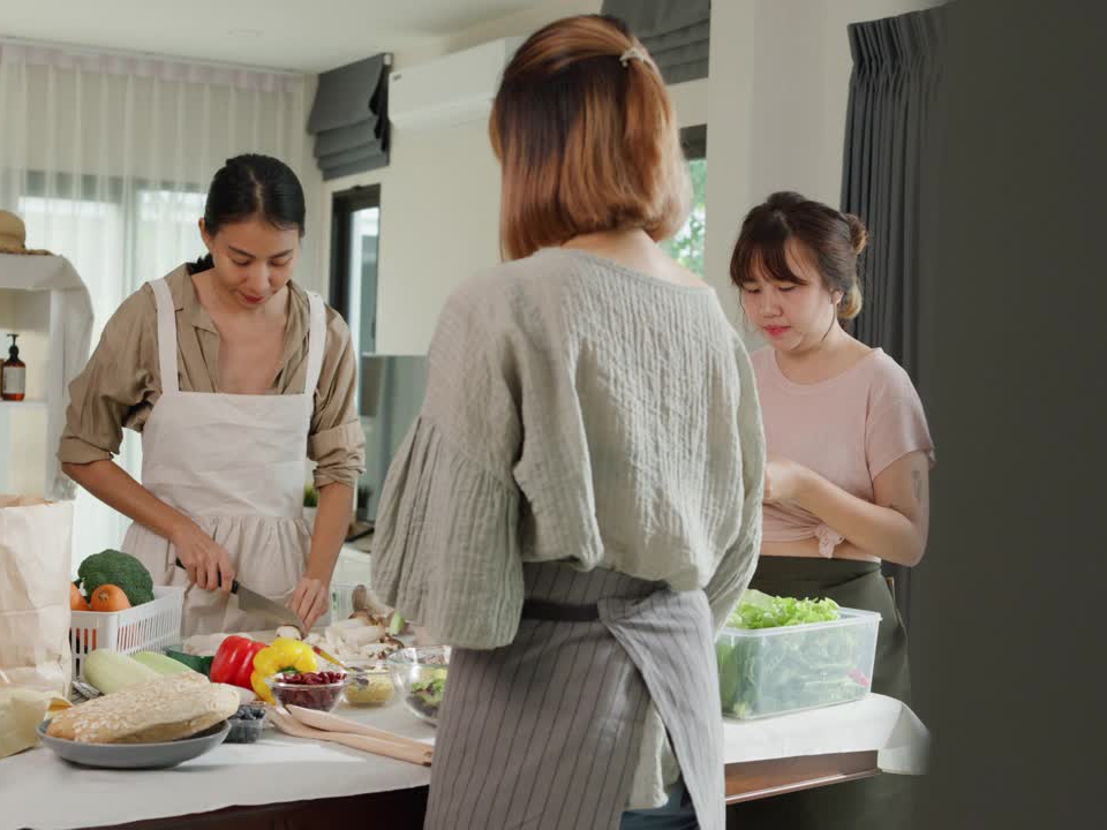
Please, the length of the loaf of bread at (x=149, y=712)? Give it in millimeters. It's about 241 millimeters long.
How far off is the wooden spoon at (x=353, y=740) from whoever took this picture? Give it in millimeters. 2616 millimeters.
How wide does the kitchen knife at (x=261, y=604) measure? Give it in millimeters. Just about 34 millimeters.
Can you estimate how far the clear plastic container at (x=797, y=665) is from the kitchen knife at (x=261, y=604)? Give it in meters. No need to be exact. I get 1.21 meters.
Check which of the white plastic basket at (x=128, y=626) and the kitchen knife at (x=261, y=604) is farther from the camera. The kitchen knife sits farther back.
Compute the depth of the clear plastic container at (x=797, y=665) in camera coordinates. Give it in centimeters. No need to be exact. The depth is 288 centimeters.
